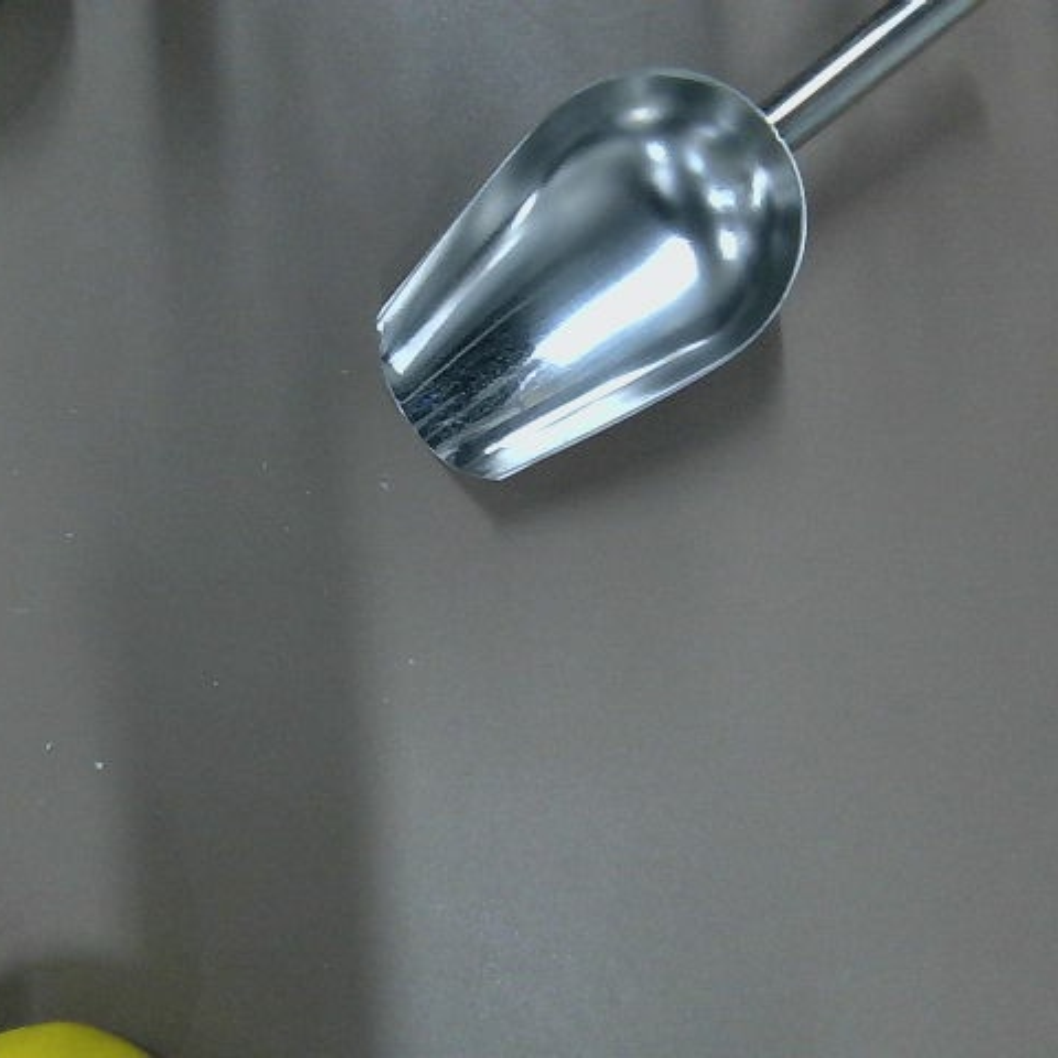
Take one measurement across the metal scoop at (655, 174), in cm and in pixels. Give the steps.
True span ≈ 9.4 cm
Opposite edges: (576, 95), (781, 301)
Apparent span = √((781 − 576)² + (301 − 95)²) = 291 px
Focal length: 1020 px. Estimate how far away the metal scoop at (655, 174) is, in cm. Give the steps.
Distance = focal length × true span ÷ apparent span = 1020 × 9.4 ÷ 291 = 32.9 cm
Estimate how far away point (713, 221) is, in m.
0.336
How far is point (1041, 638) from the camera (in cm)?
35.7
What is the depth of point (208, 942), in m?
0.368
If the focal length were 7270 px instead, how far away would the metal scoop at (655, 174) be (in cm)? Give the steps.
Distance = focal length × true span ÷ apparent span = 7270 × 9.4 ÷ 291 = 234.8 cm
